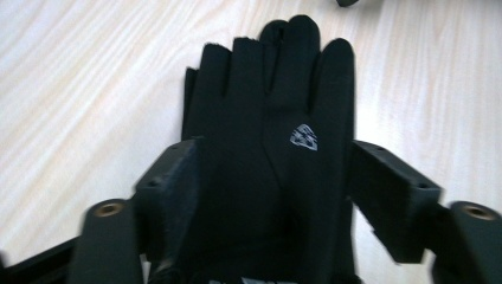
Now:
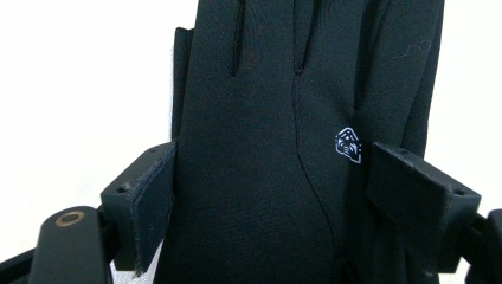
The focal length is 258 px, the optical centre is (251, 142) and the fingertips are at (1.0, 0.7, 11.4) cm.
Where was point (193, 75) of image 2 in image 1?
[195, 96]
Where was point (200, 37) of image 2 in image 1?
[202, 73]
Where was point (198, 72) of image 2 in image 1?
[199, 93]
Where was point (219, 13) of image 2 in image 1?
[215, 59]
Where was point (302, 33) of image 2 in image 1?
[268, 71]
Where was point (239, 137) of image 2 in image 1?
[224, 134]
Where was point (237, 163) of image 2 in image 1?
[221, 151]
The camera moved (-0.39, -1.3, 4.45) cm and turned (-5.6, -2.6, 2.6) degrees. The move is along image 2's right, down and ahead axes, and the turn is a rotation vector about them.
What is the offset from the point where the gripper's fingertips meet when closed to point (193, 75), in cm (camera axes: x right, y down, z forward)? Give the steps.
Match in image 1: (195, 96)
Lens distortion: small
With the camera's turn undone = (195, 96) rotated by (5.6, 2.6, -2.6) degrees = (203, 72)
Shift in x = 203 − 193 = 10 px
Pixels from centre = 203 − 251 = -48 px
Depth = (focal length × move right − pixels from centre × move ahead) / shift = (258 × (-0.39) − (-48) × 4.45) / 10 = (-100.62 − (-213.6)) / 10 = 112.98 / 10 = 11.3 cm
Right of the camera = (x − centre x) × depth / focal length = (193 − 251) × 11.3 / 258 = -2.5 cm
Down from the camera = (y − centre y) × depth / focal length = (75 − 142) × 11.3 / 258 = -2.9 cm
From the fingertips = (right, down, depth) − fingertips = (-2.5, -2.9, 11.3) − (1.0, 0.7, 11.4) = (-3.5, -3.6, -0.1) cm
Between the fingers? no
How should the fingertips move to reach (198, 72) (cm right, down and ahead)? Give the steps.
Match in image 1: (199, 93)
Lens distortion: small
With the camera's turn undone = (199, 93) rotated by (5.6, 2.6, -2.6) degrees = (207, 69)
Shift in x = 207 − 198 = 9 px, too small to triangulate
Estimated depth ≈ 10.7 cm
Right of the camera = (x − centre x) × depth / focal length = (198 − 251) × 10.7 / 258 = -2.2 cm
Down from the camera = (y − centre y) × depth / focal length = (72 − 142) × 10.7 / 258 = -2.9 cm
From the fingertips = (right, down, depth) − fingertips = (-2.2, -2.9, 10.7) − (1.0, 0.7, 11.4) = (-3.2, -3.6, -0.7) cm
Between the fingers? no
